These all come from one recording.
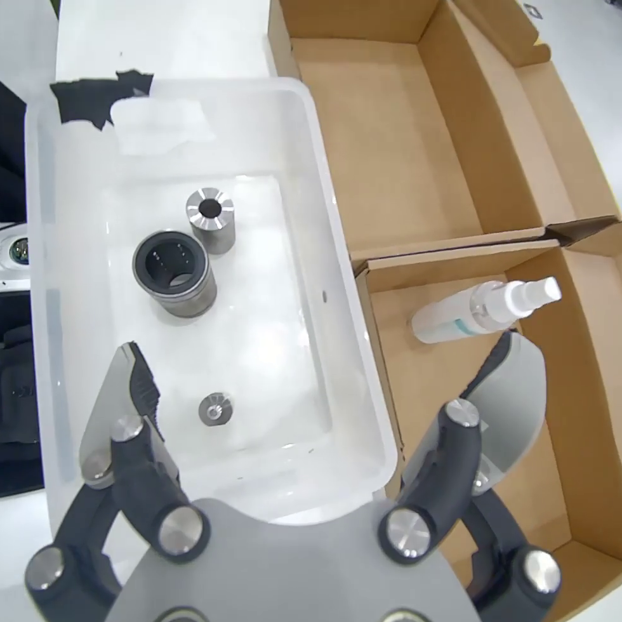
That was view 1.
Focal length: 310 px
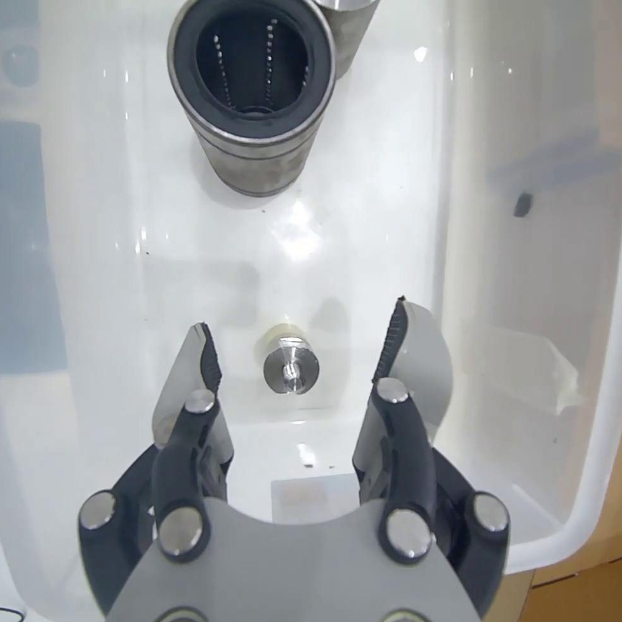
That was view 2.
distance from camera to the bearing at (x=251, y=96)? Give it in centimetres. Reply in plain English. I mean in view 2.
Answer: The bearing at (x=251, y=96) sits 13.3 cm from the camera.
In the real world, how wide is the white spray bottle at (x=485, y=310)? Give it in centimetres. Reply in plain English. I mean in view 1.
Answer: The white spray bottle at (x=485, y=310) measures 3.8 cm across.
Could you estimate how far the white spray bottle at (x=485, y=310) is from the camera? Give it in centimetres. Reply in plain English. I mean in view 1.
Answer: The range from the camera to the white spray bottle at (x=485, y=310) is 21.5 cm.
